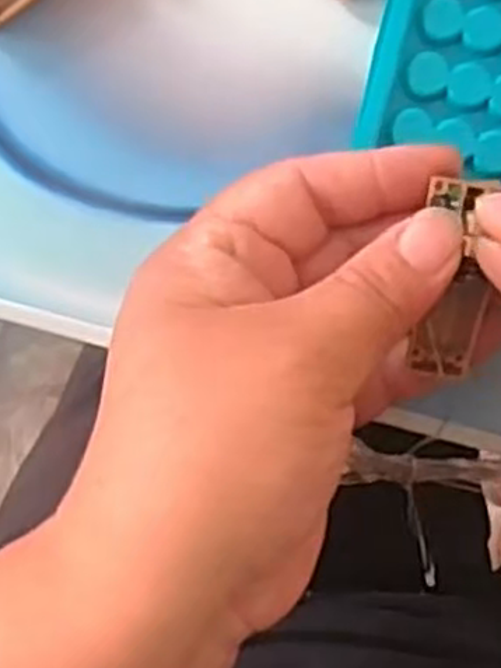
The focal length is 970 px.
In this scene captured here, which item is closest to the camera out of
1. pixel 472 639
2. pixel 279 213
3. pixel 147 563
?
pixel 147 563

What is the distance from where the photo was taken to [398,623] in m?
0.346

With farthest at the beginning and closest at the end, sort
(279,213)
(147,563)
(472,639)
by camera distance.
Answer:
(472,639), (279,213), (147,563)

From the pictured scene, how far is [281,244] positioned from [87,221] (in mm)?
69

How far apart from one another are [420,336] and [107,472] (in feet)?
0.300

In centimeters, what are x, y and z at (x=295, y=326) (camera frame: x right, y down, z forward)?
(1.0, -0.2, 21.5)

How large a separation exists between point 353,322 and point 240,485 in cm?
4.6

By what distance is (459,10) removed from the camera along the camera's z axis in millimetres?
265

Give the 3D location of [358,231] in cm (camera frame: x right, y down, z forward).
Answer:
(2.7, -2.6, 25.0)

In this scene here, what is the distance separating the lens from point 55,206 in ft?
0.913

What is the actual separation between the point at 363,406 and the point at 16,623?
0.350 ft

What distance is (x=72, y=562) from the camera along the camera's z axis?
209 millimetres

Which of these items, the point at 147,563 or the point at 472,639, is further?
the point at 472,639

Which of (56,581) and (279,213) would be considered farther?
(279,213)

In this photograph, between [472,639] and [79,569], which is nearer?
[79,569]

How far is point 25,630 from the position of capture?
0.677 ft

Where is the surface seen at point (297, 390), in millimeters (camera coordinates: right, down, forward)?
(10, 12, 207)

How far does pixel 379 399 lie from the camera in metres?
0.264

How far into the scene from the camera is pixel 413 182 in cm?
24.4

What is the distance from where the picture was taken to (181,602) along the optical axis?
20.2cm

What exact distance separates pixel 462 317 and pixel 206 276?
70 millimetres

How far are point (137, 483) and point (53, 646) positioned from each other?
37 mm

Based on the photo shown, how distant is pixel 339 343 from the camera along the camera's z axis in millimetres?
216
